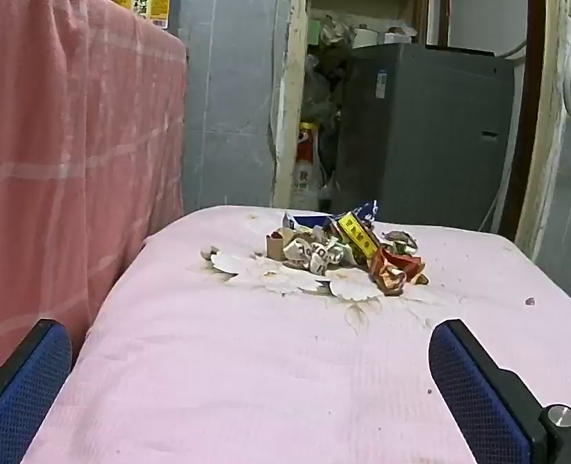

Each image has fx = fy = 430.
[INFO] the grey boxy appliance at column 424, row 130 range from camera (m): 1.27
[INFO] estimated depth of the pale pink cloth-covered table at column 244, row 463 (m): 0.19
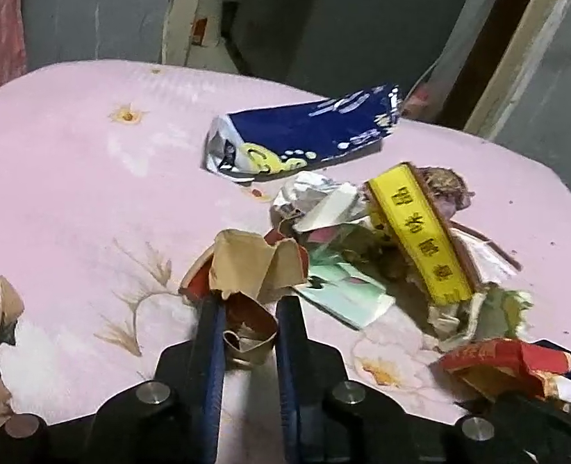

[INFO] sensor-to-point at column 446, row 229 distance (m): 0.15
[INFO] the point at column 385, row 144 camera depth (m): 0.27
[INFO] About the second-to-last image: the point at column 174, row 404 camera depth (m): 0.22
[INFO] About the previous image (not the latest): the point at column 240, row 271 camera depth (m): 0.38
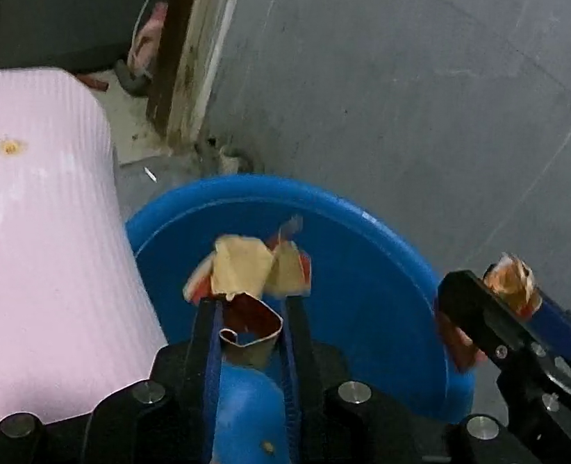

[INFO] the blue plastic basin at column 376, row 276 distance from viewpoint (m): 0.37
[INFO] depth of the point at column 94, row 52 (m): 0.98
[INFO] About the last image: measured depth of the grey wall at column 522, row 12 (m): 0.45
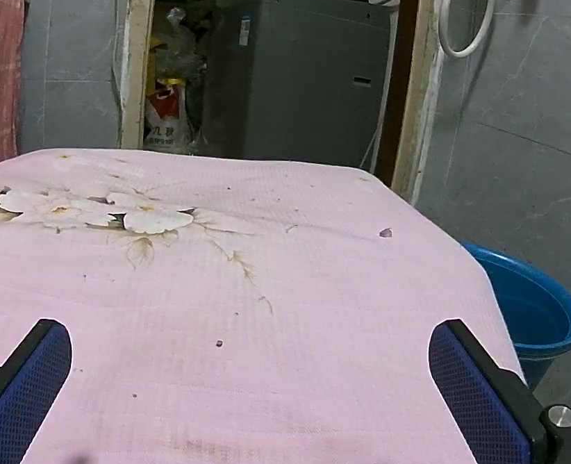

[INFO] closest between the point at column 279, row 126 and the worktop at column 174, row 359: worktop at column 174, row 359
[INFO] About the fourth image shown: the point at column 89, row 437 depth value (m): 0.13
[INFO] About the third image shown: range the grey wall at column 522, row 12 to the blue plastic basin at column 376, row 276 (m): 0.41
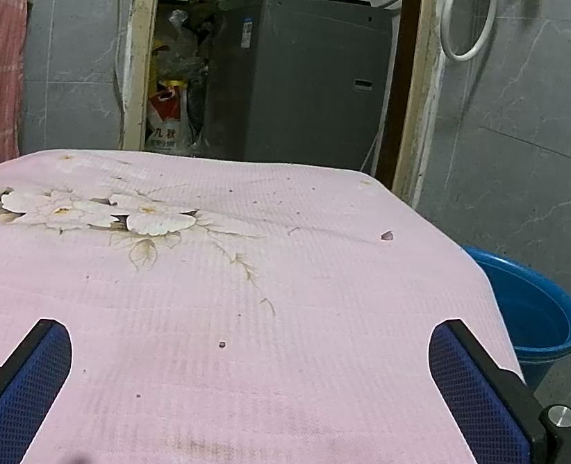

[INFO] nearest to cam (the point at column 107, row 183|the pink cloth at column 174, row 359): pink cloth at column 174, row 359
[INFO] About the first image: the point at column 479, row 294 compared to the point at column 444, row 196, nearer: point at column 479, row 294
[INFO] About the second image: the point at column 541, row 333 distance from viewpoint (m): 0.18
